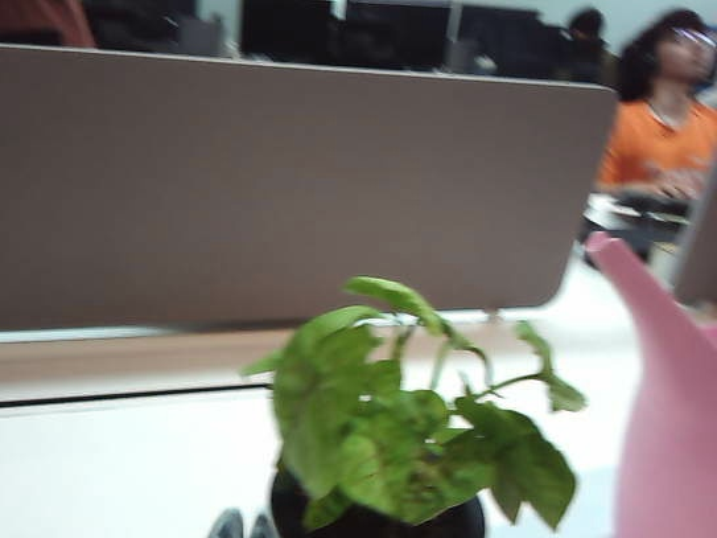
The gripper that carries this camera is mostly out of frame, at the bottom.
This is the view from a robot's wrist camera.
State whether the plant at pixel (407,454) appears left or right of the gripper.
Right.

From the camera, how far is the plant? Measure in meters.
0.276 meters.

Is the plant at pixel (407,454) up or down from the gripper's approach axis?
Down.

